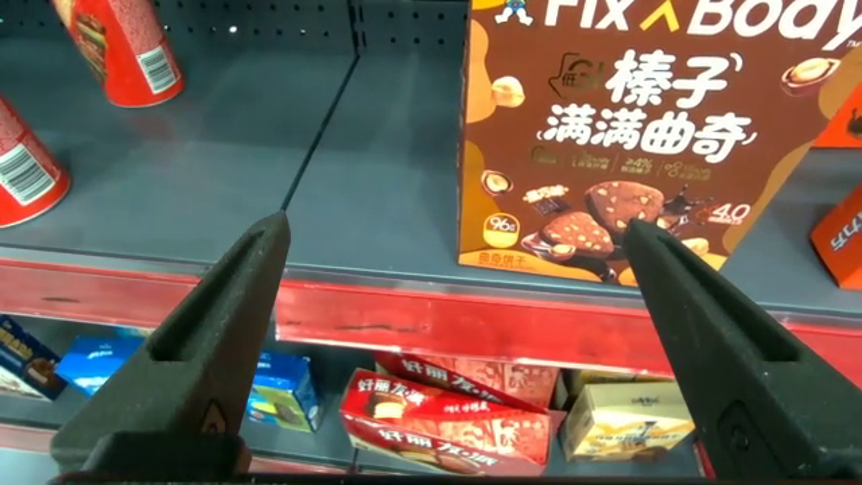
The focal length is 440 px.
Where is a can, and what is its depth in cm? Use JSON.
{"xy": [112, 26], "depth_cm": 34.6}
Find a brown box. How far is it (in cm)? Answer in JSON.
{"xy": [651, 105], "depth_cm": 16.7}
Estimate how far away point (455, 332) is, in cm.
25.9
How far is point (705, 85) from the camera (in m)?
0.158
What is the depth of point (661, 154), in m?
0.183
